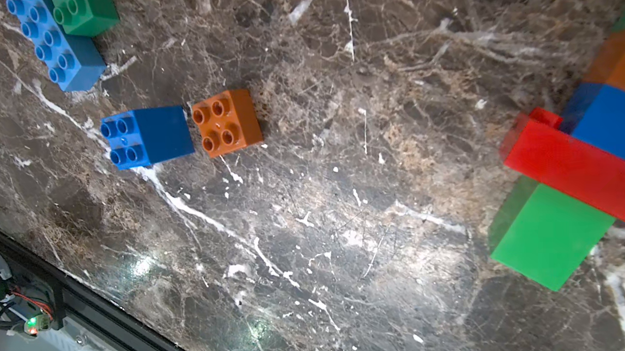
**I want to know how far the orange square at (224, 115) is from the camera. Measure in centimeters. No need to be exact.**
Approximately 20 centimeters

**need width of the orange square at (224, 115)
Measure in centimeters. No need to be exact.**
Approximately 4 centimeters

